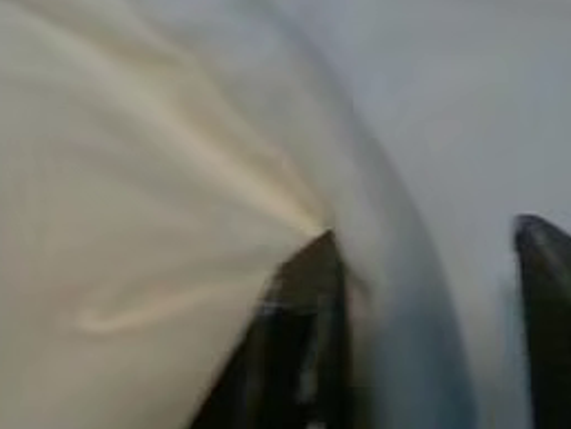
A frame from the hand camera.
> Find the distance between pixel (229, 365) and the camera. Tell me briefly.
Around 8.6 centimetres.
> What's nearer the camera in this picture, pixel (34, 187) or pixel (305, 294)? Tell me briefly.
Closer: pixel (305, 294)
> For this photo, is pixel (49, 36) or pixel (403, 203) closer to the camera? Answer in a sentence.
The nearer one is pixel (403, 203).
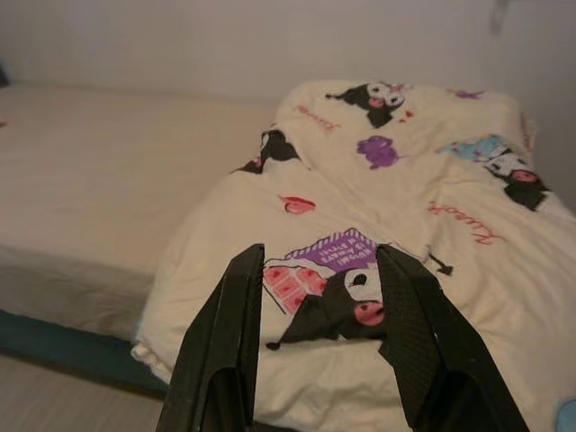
> Find the distance between pixel (285, 116) and the camera. Tell me briefly.
Around 97.2 centimetres.
> What's nearer the camera in this picture, pixel (352, 282) or pixel (385, 190)? Tell me briefly.
Closer: pixel (352, 282)
> For this photo, is pixel (132, 183) or pixel (283, 197) closer to the camera? Answer in a sentence.
The nearer one is pixel (283, 197).
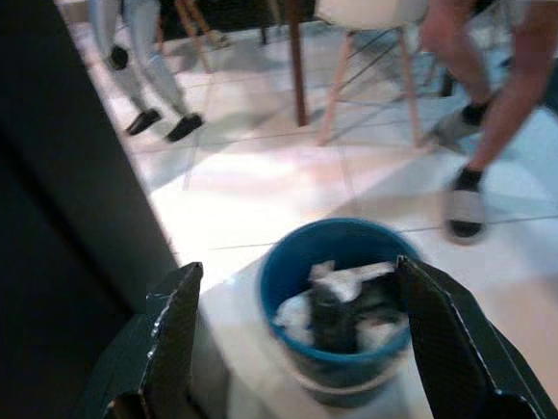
> Find the distance between pixel (418, 292) and the camera. Tell me briefly.
Around 9.9 centimetres.
> What's nearer the camera in this picture, pixel (418, 295) or pixel (317, 288)? Tell me briefly.
Closer: pixel (418, 295)
> For this photo, is pixel (524, 372) or pixel (277, 247) closer to the camera? Answer in a sentence.
The nearer one is pixel (524, 372).
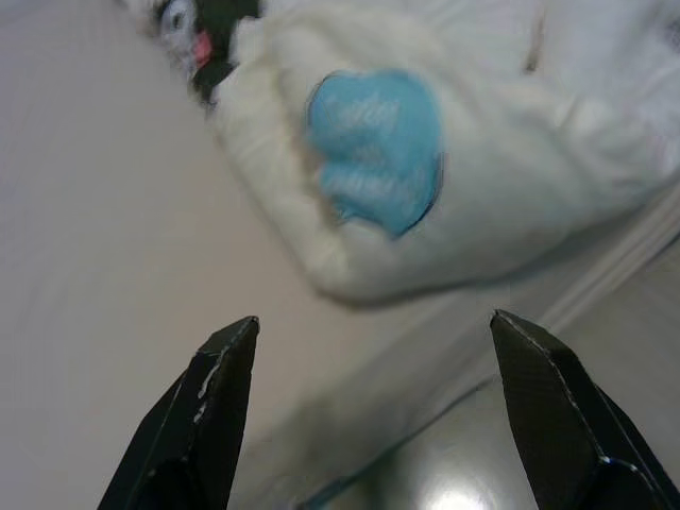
> Find the distance between pixel (443, 200) and the camera. Tell me briefly.
Around 21.1 centimetres.
> For this photo, is pixel (137, 342) or pixel (206, 65) closer to the camera? Answer in a sentence.
The nearer one is pixel (137, 342).
